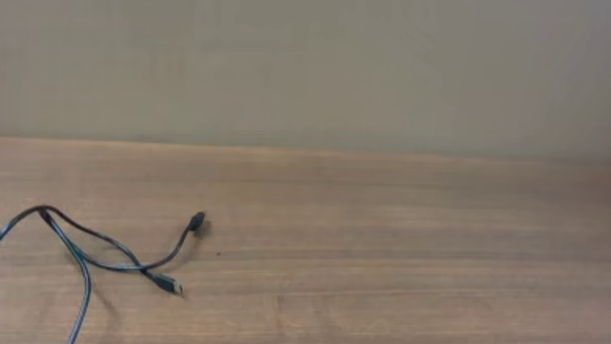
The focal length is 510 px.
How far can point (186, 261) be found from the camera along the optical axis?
0.41 meters

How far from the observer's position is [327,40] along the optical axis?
60.3cm

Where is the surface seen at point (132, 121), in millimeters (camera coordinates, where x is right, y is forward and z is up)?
(-208, 598, 61)

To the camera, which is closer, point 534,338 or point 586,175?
point 534,338

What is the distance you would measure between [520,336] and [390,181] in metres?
0.24

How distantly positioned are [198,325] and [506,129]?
517 mm

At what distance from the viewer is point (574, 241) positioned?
1.745 feet

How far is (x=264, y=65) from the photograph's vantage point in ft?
1.97

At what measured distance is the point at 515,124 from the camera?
0.70 meters

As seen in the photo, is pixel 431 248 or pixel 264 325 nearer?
pixel 264 325

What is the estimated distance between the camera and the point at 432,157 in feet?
2.22

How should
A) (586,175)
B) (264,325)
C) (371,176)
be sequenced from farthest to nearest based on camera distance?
(586,175) → (371,176) → (264,325)

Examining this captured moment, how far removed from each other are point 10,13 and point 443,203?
0.51 meters

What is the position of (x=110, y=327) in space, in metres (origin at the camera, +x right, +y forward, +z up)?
(-0.132, 0.326, -0.105)

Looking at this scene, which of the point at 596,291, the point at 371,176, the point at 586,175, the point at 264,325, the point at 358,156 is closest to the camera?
the point at 264,325

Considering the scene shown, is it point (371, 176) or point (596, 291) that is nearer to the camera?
point (596, 291)

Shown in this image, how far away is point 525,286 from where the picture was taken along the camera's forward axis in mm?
448

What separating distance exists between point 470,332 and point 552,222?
0.759ft

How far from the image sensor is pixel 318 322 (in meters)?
0.36

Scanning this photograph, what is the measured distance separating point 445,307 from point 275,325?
5.45 inches

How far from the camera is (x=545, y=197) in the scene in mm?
615

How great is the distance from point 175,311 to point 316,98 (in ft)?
1.16

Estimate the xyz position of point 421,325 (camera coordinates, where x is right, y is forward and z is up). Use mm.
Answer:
(84, 380, -113)
